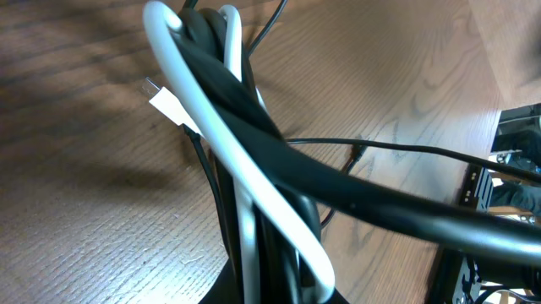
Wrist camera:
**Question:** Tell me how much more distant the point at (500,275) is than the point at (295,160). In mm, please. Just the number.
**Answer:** 304

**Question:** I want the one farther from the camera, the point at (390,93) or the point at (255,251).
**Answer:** point at (390,93)

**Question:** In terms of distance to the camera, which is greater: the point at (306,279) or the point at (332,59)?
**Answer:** point at (332,59)

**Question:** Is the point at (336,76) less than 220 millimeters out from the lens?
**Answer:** no

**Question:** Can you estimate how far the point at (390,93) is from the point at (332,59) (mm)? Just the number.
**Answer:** 119

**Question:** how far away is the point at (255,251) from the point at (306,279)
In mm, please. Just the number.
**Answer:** 13

